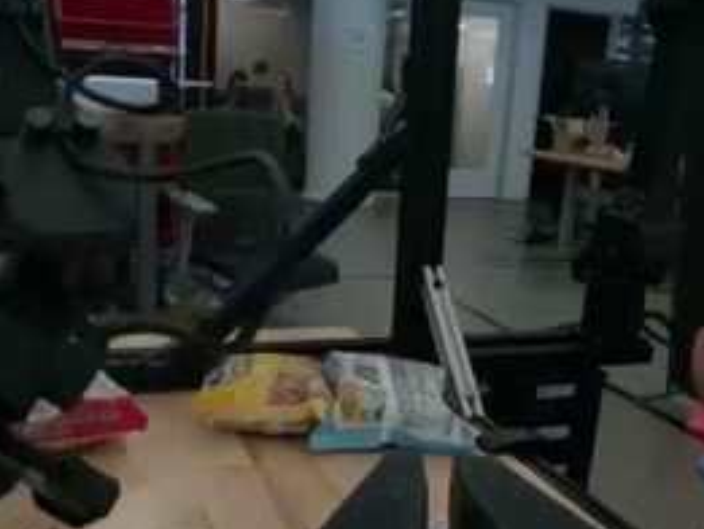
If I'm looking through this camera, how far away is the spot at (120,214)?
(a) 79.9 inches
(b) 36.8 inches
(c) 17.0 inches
c

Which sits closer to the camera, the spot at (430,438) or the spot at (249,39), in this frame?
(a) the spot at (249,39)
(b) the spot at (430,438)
b

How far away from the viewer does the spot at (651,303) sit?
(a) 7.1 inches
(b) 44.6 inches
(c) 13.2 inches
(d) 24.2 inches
b

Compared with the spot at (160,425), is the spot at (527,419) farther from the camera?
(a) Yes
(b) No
a

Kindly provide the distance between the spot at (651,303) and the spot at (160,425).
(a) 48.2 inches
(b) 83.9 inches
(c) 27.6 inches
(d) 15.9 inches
c

